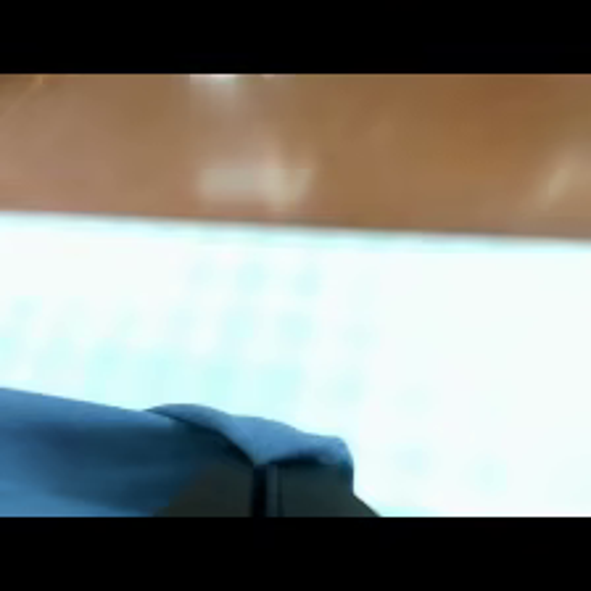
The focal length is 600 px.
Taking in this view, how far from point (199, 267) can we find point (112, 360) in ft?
0.583

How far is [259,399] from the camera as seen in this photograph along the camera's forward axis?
713 millimetres

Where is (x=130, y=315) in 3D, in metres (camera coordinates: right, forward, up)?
(-0.169, 0.809, 0.018)

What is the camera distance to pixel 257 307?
2.591 ft

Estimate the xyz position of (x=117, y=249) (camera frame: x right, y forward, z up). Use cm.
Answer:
(-20.2, 87.7, 11.5)

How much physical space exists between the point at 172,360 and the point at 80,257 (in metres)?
0.240

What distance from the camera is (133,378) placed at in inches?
29.70

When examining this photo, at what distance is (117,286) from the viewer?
83.8 cm

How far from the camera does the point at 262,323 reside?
0.774 m

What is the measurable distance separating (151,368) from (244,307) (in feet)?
0.468

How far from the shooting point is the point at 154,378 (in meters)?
0.751

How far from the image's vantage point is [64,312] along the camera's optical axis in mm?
825

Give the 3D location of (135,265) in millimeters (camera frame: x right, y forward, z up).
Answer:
(-171, 856, 90)

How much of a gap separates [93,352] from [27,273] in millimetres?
193

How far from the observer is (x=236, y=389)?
72.7 centimetres

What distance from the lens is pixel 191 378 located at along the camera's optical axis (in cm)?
74.5

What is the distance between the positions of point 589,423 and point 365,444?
234 millimetres

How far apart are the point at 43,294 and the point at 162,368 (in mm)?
225
